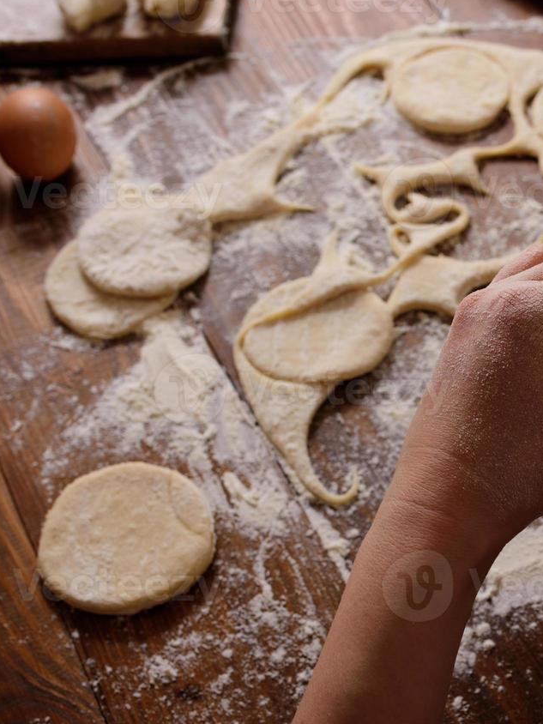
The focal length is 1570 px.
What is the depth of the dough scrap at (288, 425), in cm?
85.6
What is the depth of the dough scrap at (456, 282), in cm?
90.3
